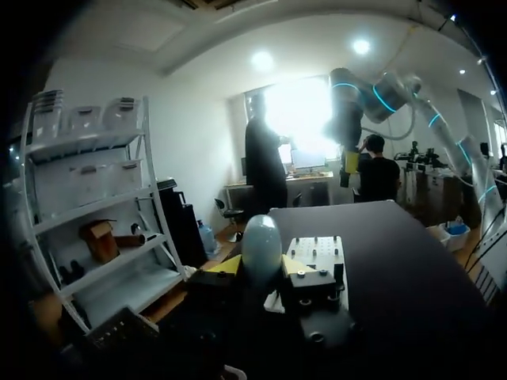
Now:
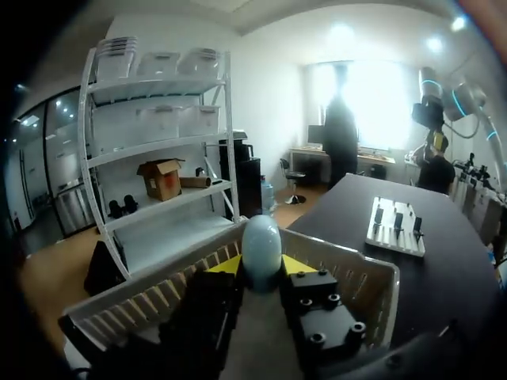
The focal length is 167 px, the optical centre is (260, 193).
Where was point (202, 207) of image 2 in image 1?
[147, 262]
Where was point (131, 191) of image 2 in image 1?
[78, 253]
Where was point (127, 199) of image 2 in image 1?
[73, 265]
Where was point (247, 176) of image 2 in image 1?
[184, 223]
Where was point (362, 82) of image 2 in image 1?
[290, 103]
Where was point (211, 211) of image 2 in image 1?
[157, 264]
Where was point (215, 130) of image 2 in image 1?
[139, 185]
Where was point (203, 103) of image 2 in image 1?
[129, 155]
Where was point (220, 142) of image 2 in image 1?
[150, 194]
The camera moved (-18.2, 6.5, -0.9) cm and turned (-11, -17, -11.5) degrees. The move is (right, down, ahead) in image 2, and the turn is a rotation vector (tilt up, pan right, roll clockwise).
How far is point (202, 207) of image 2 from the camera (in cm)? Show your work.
Match in image 1: (147, 262)
Lens distortion: too large to triangulate
Depth ≈ 181.5 cm
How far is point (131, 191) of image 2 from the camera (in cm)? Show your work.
Match in image 1: (78, 253)
Lens distortion: too large to triangulate
Depth ≈ 113.9 cm
